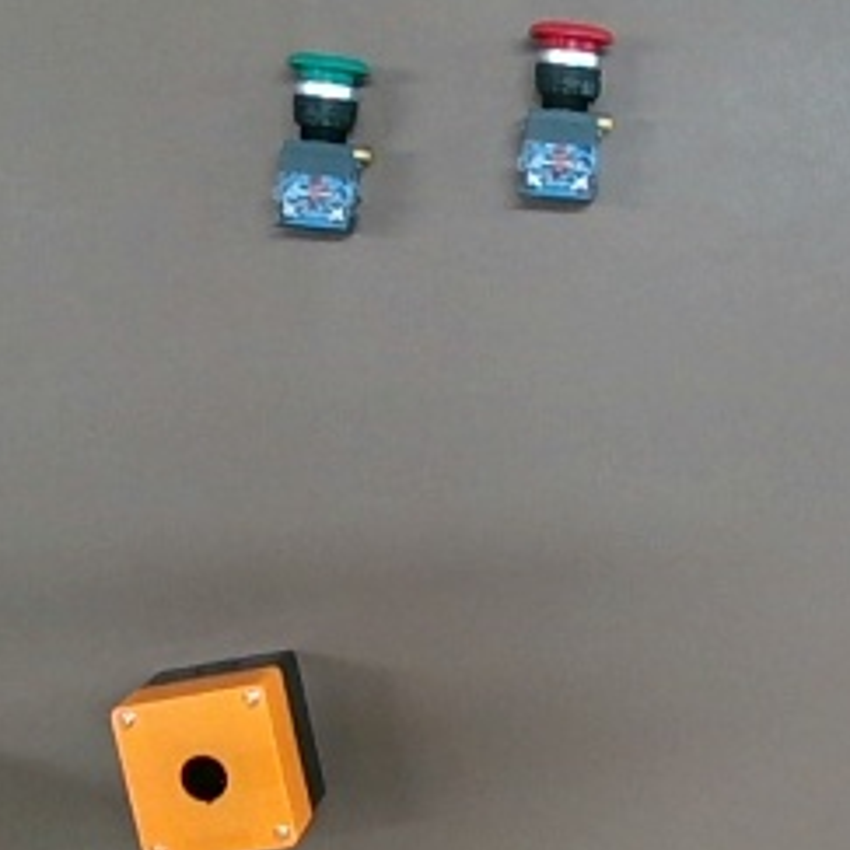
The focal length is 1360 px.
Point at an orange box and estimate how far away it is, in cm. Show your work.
Location: (218, 746)
Edge pixels: (128, 782), (312, 740)
Size in pixels = √((312 − 128)² + (782 − 740)²) = 189 px
Physical size ≈ 8.4 cm
Distance from the camera = focal length × physical size ÷ size in pixels = 1360 × 8.4 ÷ 189 = 60.4 cm
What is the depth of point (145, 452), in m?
0.66
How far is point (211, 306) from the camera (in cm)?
64.8
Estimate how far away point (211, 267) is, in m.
0.65
